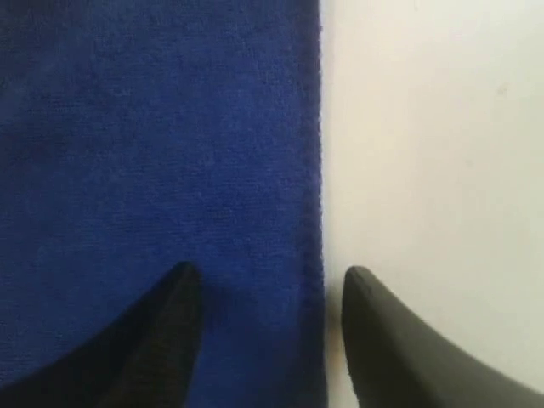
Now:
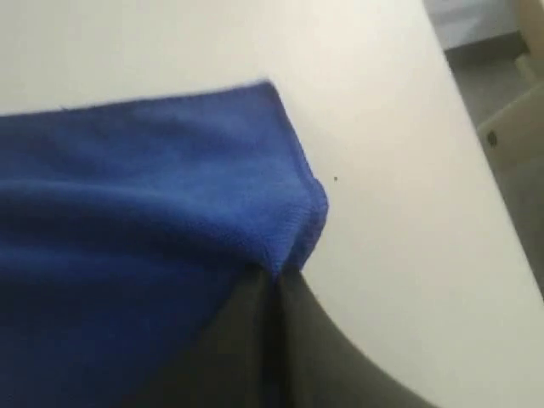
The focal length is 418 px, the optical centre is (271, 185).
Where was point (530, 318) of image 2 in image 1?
out of view
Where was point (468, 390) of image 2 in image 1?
out of view
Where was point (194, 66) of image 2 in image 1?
out of view
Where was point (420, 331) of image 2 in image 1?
out of view
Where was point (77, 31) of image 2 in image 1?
out of view
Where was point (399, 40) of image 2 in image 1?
out of view
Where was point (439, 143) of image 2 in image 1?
out of view
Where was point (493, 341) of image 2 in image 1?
out of view
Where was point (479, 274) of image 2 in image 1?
out of view
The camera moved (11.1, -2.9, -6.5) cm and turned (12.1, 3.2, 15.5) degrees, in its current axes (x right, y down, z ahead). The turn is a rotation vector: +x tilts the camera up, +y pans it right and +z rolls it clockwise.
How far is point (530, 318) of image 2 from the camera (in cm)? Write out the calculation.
Match in image 1: out of view, so can't triangulate
Depth by eye ≈ 19.3 cm
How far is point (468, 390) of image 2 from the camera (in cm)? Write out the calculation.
Match in image 1: out of view, so can't triangulate
Depth by eye ≈ 18.6 cm
